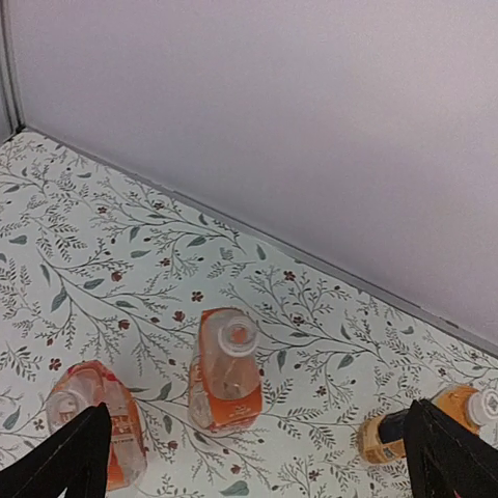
From the viewpoint of someone facing the lens, which side is the bottle cap seen at (x=238, y=336) on when compared to the white cap seen at (x=485, y=402), right or left?
A: right
B: left
=> A: right
In a pixel editor, which arrow, left or right, would you hold to drag a marker placed on the white cap seen at (x=485, y=402) over to the bottle cap seen at (x=238, y=336)?
A: left
B: right
=> A: left
